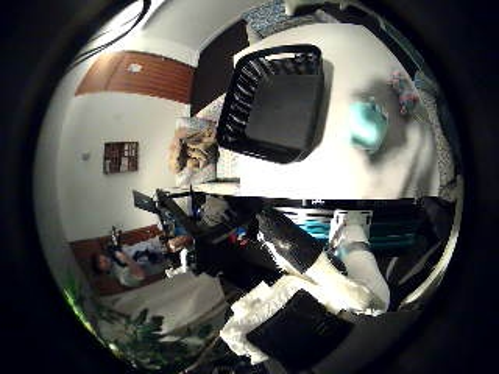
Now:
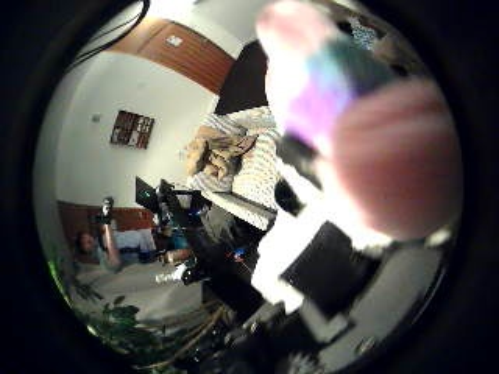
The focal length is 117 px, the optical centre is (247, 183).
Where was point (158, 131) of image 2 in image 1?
[144, 151]
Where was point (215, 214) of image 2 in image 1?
[211, 205]
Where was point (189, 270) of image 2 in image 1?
[191, 254]
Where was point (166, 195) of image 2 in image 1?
[162, 200]
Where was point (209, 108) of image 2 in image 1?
[184, 117]
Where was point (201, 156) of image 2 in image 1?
[180, 153]
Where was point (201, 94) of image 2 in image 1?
[174, 107]
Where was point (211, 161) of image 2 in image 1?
[189, 155]
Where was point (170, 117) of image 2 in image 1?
[151, 136]
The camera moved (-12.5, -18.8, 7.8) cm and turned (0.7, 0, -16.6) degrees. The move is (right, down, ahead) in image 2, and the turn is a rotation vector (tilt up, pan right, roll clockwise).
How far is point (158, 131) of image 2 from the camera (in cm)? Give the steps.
Match in image 1: (144, 151)
Lens distortion: too large to triangulate
Depth ≈ 161.8 cm
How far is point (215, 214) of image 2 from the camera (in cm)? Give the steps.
Match in image 1: (211, 205)
Lens distortion: small
With the camera's turn undone = (211, 205) rotated by (-0.7, 0, 16.6) degrees = (206, 195)
Disparity in y = 195 - 214 = -19 px
Pixels from centre = 195 - 183 = 12 px
Depth = (focal length * move down - pixels from centre * move ahead) / disparity = (117 * (-18.8) - 12 * 7.8) / (-19) = (-2199.6 - 93.6) / (-19) = -2293.2 / (-19) = 120.7 cm
